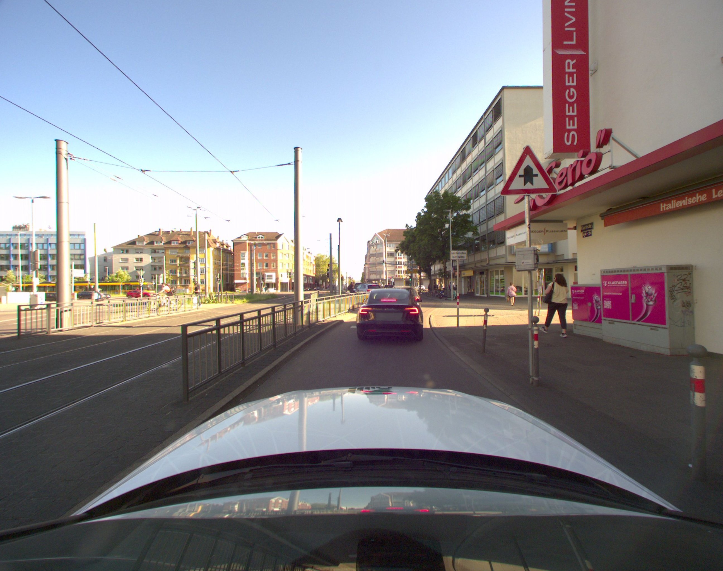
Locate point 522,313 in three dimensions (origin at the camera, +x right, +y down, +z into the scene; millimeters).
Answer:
(7867, 1468, 13635)

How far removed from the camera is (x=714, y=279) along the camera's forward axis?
4.87m

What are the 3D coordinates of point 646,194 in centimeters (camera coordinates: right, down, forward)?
(602, -190, 581)

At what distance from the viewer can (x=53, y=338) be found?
25.6 ft

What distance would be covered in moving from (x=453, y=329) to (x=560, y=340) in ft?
9.73

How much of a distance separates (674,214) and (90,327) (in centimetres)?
1705

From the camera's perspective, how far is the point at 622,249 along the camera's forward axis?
6585mm

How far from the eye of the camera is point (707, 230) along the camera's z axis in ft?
16.3

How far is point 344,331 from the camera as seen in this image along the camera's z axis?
29.5ft

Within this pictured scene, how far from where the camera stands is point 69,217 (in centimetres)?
941

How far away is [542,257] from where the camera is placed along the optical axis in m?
25.3

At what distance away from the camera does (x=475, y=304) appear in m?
19.6

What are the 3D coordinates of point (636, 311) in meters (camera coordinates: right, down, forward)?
(5.76, 0.58, 5.76)

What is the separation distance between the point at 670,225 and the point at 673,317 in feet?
6.17

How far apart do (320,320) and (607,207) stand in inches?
355

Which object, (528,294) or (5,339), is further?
(5,339)

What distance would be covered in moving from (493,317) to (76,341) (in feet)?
46.3

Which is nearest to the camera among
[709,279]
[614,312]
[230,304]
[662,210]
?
[709,279]

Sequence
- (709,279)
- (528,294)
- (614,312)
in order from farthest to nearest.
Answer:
(614,312)
(709,279)
(528,294)

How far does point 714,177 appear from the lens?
4710mm

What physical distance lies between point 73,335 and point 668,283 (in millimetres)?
15245

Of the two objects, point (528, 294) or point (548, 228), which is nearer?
point (528, 294)

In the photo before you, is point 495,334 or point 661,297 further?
point 495,334
